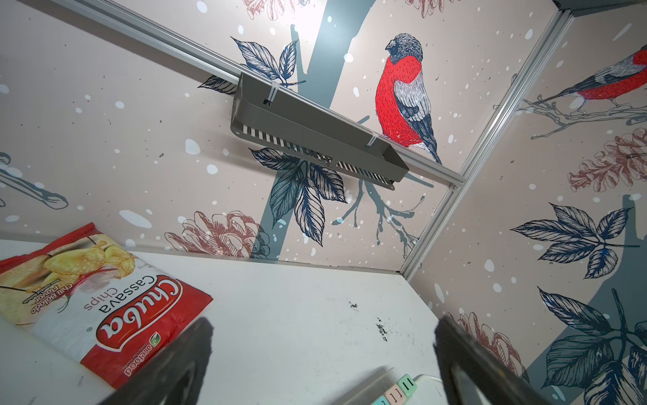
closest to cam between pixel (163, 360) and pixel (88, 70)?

pixel (163, 360)

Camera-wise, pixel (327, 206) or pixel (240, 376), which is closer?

pixel (240, 376)

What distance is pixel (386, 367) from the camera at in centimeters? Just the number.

52

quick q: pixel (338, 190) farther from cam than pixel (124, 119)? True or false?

true

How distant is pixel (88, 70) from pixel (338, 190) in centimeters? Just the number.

58

